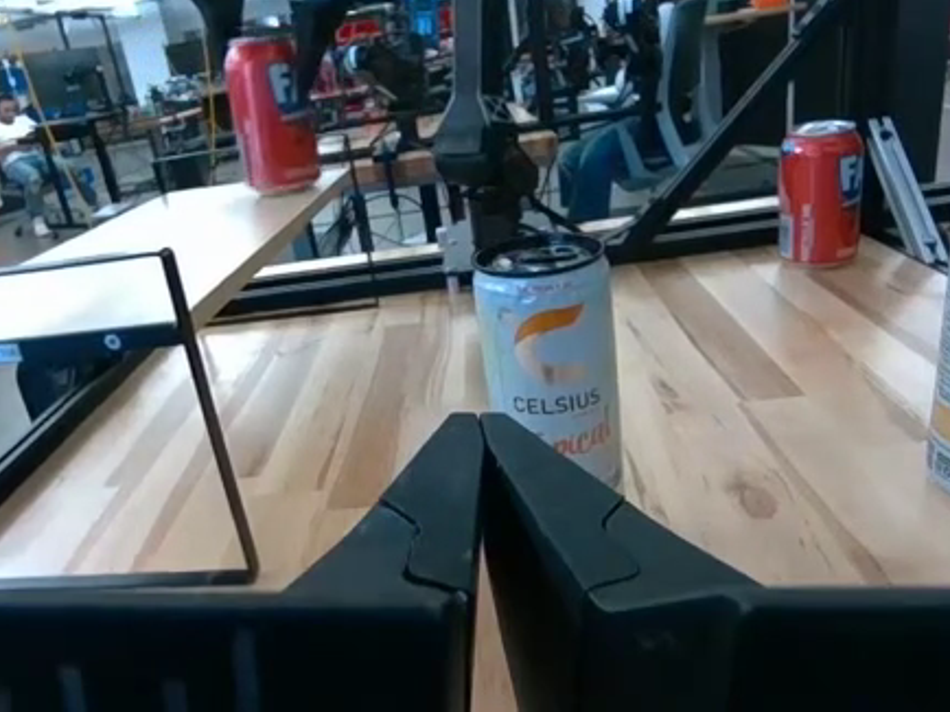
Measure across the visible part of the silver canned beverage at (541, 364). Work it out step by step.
True size ~ 5.5 cm
Opposite edges: (485, 369), (613, 358)
Apparent size = sqrt((613 - 485)**2 + (369 - 358)**2) = 128 px
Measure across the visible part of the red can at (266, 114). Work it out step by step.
True size ~ 6.2 cm
Opposite edges: (235, 120), (308, 108)
Apparent size = sqrt((308 - 235)**2 + (120 - 108)**2) = 74 px
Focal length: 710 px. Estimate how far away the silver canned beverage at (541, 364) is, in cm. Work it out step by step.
Distance = focal length * true size / apparent size = 710 * 5.5 / 128 = 30.5 cm
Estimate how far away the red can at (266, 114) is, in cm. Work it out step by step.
Distance = focal length * true size / apparent size = 710 * 6.2 / 74 = 59.5 cm
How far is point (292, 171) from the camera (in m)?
0.605
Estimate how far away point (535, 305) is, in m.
0.283
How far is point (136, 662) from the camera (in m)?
0.035
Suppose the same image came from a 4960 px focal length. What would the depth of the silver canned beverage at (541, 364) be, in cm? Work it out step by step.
Distance = focal length * true size / apparent size = 4960 * 5.5 / 128 = 213.1 cm
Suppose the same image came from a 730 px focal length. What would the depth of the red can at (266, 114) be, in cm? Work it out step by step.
Distance = focal length * true size / apparent size = 730 * 6.2 / 74 = 61.2 cm
